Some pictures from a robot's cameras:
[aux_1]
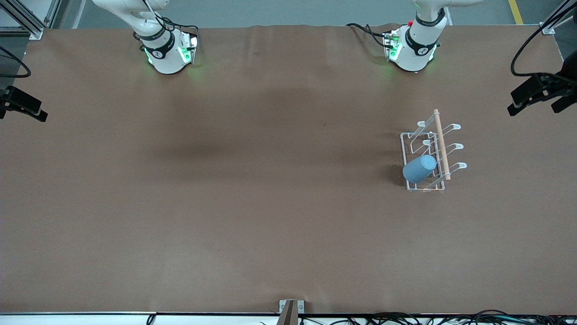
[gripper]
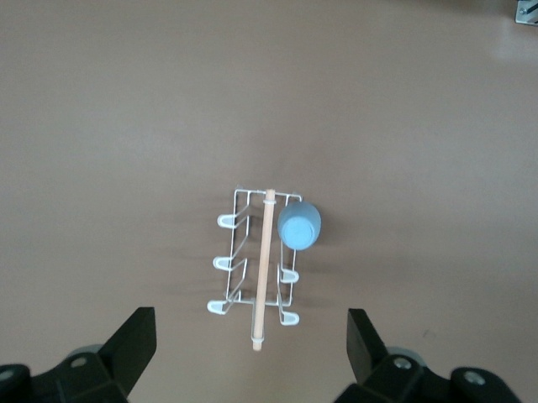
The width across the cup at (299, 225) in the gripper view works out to 0.07 m.
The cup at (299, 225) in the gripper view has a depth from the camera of 0.50 m.
